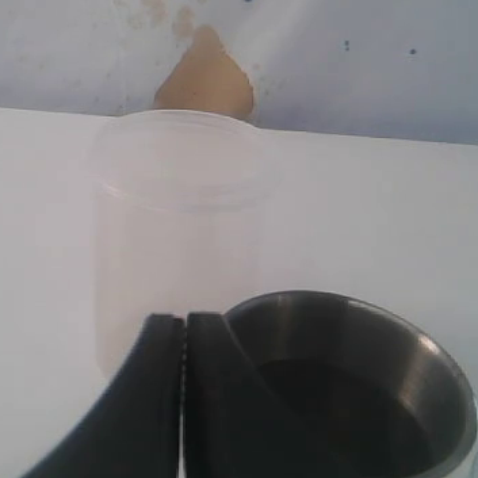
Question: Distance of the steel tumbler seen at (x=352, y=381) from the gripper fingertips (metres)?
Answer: Around 0.156 m to the steel tumbler seen at (x=352, y=381).

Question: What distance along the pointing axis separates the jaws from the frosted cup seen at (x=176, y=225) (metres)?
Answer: I'd say 0.171 m.

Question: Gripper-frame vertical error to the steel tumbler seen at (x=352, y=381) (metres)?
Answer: The gripper's vertical error to the steel tumbler seen at (x=352, y=381), expressed in its own frame, is 0.091 m down.

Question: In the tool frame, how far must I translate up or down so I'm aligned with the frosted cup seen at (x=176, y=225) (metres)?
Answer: The gripper's vertical error to the frosted cup seen at (x=176, y=225), expressed in its own frame, is 0.055 m down.

